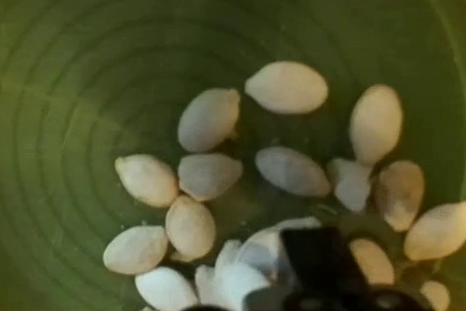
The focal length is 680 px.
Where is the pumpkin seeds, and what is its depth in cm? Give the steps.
Pixel: (293, 173)
Opposite edges: (257, 154), (329, 190)
Size in the image = sqrt((329 - 257)**2 + (190 - 154)**2) = 80 px
Physical size ~ 2.1 cm
Distance from the camera = focal length * physical size / size in the image = 680 * 2.1 / 80 = 17.9 cm
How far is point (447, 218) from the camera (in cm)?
17.3
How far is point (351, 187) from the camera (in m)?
0.174
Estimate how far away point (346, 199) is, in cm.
17.5
